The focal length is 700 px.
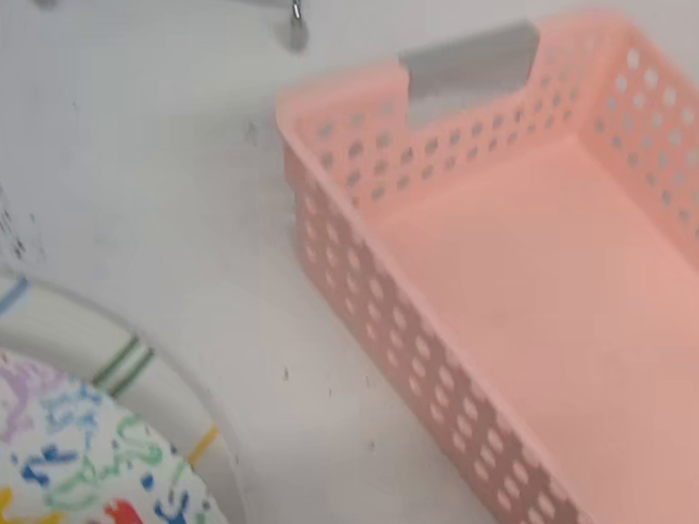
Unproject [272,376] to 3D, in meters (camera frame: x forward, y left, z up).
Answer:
(0.322, 0.028, -0.047)

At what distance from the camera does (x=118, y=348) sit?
321 millimetres

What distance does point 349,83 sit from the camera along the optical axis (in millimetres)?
316

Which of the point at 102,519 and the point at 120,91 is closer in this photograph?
the point at 102,519

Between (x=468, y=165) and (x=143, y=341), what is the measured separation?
180mm

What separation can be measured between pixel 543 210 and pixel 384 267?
0.539ft

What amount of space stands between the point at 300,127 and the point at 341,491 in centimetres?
13.9

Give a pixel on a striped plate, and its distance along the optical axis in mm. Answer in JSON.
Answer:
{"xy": [132, 340], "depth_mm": 324}

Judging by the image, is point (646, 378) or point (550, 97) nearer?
point (646, 378)

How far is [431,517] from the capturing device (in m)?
0.292

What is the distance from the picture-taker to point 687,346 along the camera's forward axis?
1.159 feet

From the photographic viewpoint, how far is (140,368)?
0.317 m

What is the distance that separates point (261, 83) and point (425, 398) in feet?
0.685

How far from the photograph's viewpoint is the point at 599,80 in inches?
15.51

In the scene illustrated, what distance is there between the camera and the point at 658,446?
0.318m

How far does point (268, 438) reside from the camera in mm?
307

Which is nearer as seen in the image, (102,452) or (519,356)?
(102,452)

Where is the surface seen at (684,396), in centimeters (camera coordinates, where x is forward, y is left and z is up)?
(33.5, -17.6, -6.7)
